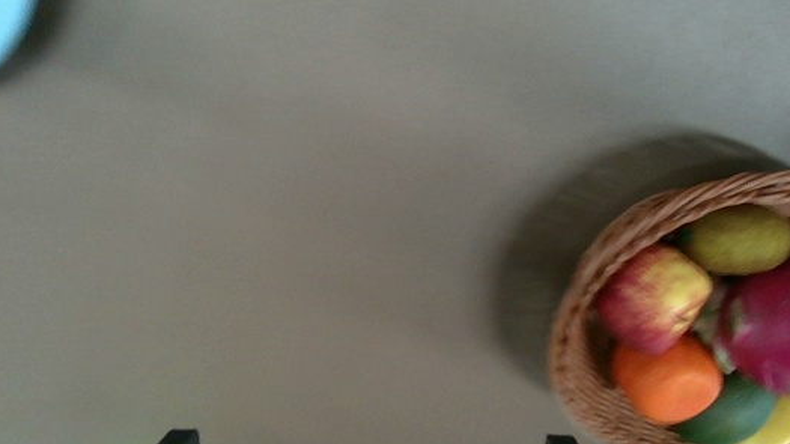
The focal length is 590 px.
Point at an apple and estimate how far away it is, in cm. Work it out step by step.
Position in the image: (653, 297)
Edge pixels: (615, 337), (691, 261)
Size in pixels = √((691 - 615)² + (337 - 261)²) = 107 px
Actual size ≈ 6.8 cm
Distance from the camera = focal length × actual size / size in pixels = 590 × 6.8 / 107 = 37.5 cm
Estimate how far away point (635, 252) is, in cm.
35.9
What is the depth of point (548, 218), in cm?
42.1
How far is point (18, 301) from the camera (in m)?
0.436
